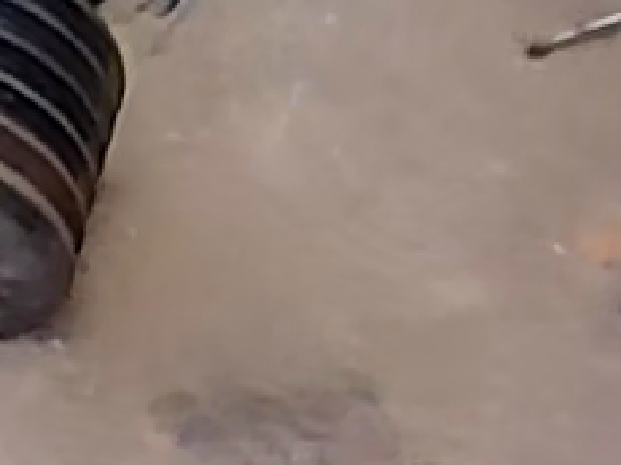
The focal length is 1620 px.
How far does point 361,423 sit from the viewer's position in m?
0.886

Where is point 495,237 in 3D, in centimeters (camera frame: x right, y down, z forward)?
(10.2, 0.3, 92.1)

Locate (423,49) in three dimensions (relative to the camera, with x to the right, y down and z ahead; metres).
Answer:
(0.067, -0.109, 0.980)

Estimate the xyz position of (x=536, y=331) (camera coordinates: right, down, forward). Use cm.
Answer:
(11.9, 5.3, 89.0)

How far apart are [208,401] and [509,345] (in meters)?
0.167

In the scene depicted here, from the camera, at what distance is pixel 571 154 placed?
932 mm

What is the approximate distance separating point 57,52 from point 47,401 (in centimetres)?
20.4

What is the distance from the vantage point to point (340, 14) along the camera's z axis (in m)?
1.006

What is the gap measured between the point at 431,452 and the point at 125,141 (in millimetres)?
282

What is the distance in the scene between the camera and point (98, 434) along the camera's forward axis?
91.2 centimetres

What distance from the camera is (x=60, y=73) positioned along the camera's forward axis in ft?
2.821

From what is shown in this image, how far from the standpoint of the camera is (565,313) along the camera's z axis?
2.926ft

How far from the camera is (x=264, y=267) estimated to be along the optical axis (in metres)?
0.944

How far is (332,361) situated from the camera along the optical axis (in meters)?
0.906

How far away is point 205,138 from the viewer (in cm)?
99.9
